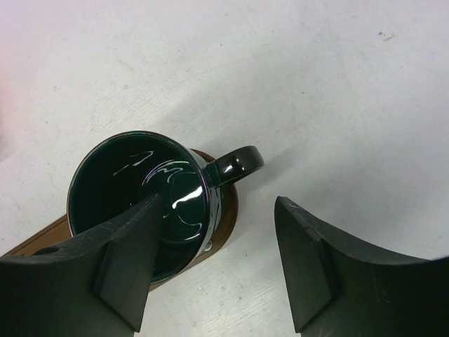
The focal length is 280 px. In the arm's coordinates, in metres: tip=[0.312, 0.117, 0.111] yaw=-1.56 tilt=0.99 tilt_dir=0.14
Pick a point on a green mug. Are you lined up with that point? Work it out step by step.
Green mug: at (135, 165)
Going straight down, the gripper lands at: (220, 202)
Error right in the image ≈ -0.069 m
Error up in the image ≈ 0.026 m
Image right, in the arm's axes = (cos(yaw), sin(yaw)) = (cos(-1.56), sin(-1.56)) = (0.011, -1.000)
Image up, in the arm's axes = (-sin(yaw), cos(yaw)) = (1.000, 0.011)
Move = error right · image right + error up · image up = -0.069 · (0.011, -1.000) + 0.026 · (1.000, 0.011) = (0.025, 0.069) m
New position = tip + move = (0.312, 0.117) + (0.025, 0.069) = (0.337, 0.186) m
Distance to move = √(0.025² + 0.069²) = 0.073 m
Lined up (within 0.02 m)? 0.073 ≥ 0.02, so no
